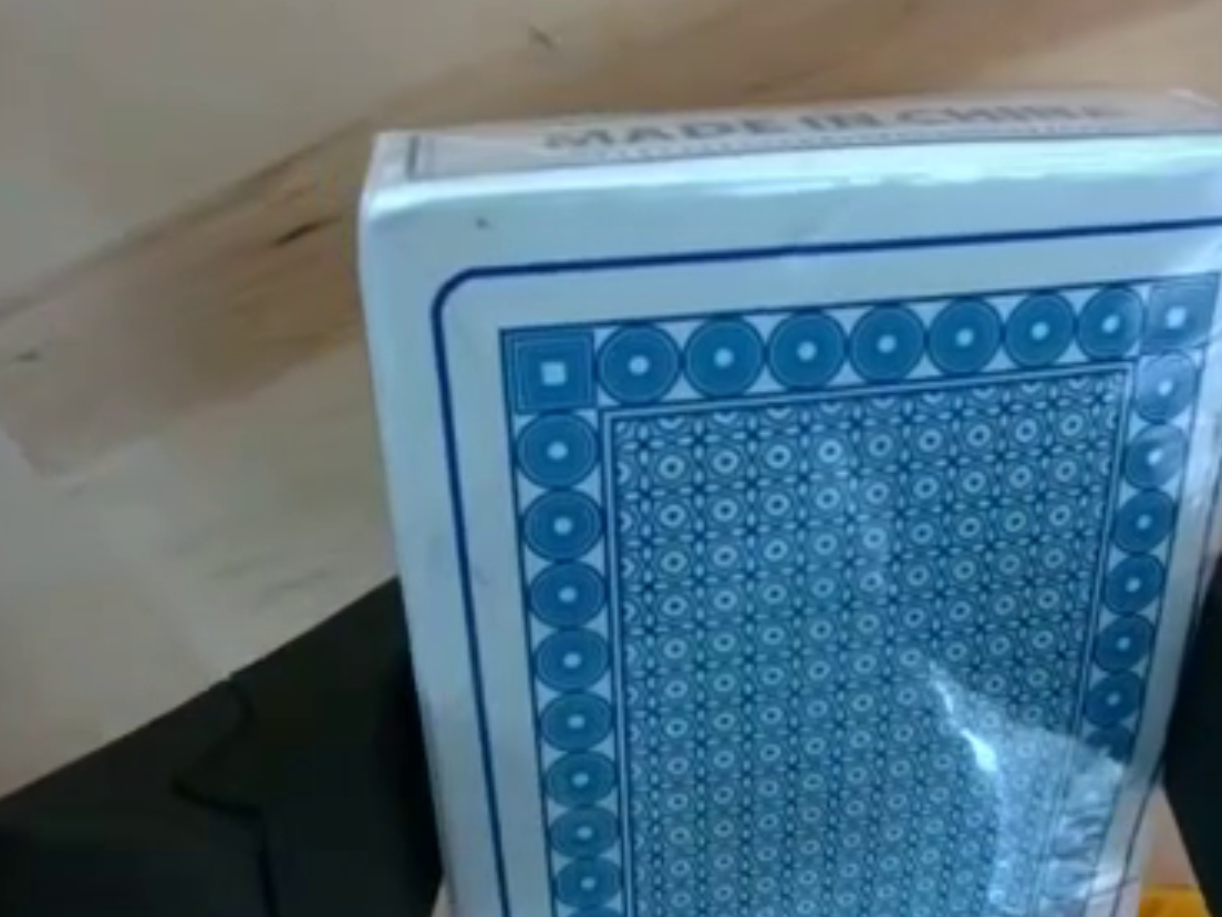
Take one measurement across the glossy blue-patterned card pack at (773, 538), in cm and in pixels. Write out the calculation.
Actual size ≈ 5.7 cm
Opposite edges: (396, 538), (1220, 538)
Size in the image = 1220 − 396 = 824 px
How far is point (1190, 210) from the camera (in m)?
0.064
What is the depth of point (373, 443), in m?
0.103
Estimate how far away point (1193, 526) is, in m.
0.076
